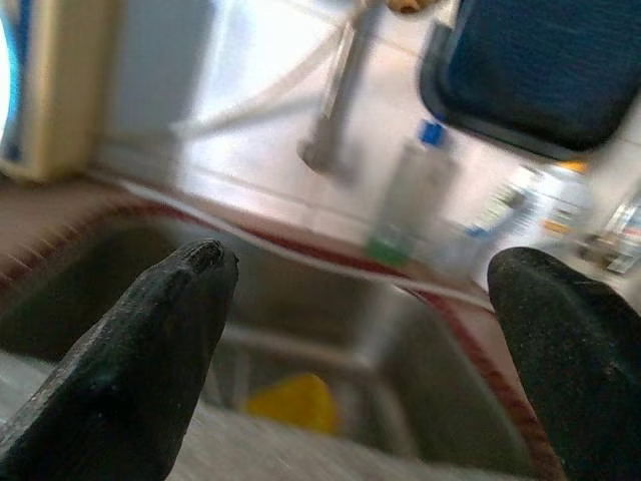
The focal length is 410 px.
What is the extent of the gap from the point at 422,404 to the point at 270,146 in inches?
14.96

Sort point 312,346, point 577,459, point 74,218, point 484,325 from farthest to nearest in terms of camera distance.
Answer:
point 312,346 → point 484,325 → point 74,218 → point 577,459

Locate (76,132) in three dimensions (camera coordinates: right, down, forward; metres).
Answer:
(-0.260, -0.109, 0.428)

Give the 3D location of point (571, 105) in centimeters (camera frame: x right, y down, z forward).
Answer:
(31.6, -16.2, 50.3)

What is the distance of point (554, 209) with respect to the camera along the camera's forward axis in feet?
1.797

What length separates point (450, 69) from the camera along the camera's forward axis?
0.507 meters

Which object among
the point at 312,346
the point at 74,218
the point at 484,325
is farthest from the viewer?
the point at 312,346

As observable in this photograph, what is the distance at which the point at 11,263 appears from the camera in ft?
0.946

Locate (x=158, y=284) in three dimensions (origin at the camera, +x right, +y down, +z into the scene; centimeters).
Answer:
(-2.9, 0.9, 7.1)

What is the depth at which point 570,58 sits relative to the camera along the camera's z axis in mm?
482

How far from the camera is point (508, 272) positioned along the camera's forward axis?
9.3cm

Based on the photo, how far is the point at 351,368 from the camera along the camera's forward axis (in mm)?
551

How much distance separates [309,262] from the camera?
515mm

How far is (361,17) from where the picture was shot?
1.676 feet

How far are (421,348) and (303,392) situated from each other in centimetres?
17.5

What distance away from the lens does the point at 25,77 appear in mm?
349

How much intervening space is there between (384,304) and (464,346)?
0.127m

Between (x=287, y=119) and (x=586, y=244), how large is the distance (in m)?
0.511

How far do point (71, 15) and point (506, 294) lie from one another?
426 mm

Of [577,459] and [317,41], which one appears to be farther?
[317,41]

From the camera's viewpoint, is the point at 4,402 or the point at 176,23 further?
the point at 176,23

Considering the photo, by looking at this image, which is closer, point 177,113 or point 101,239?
point 101,239

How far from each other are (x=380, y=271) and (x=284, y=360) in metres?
0.175
